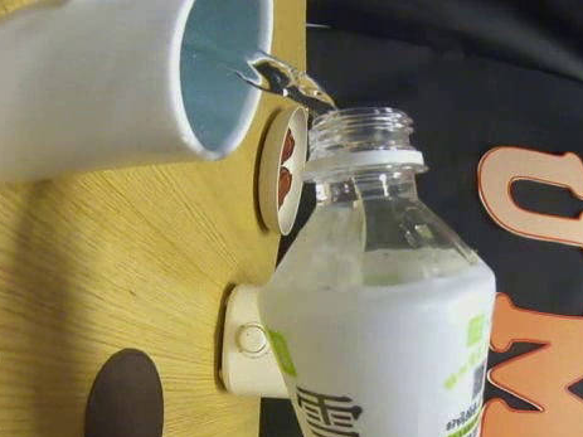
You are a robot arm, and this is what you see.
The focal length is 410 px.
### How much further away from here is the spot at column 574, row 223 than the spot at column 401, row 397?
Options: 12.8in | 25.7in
25.7in

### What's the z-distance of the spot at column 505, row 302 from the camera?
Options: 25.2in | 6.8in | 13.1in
25.2in

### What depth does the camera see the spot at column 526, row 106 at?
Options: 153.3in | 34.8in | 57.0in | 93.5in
34.8in

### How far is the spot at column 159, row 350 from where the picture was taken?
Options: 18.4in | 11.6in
11.6in

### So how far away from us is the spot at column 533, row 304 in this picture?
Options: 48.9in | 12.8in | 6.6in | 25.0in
25.0in

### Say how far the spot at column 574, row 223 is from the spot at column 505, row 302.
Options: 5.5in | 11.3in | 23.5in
11.3in

